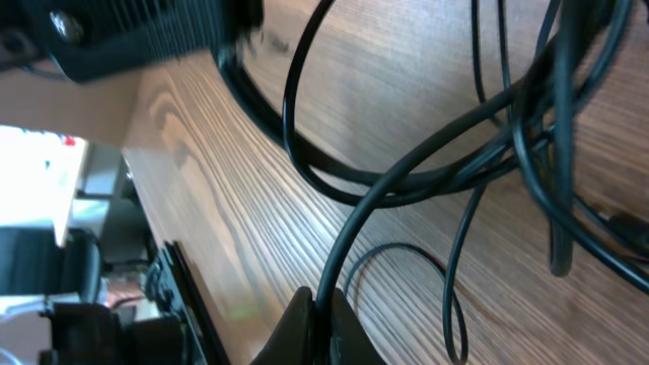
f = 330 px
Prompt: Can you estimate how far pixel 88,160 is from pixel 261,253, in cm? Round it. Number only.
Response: 207

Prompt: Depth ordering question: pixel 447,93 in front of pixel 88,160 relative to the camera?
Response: yes

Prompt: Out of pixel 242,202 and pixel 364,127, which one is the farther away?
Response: pixel 242,202

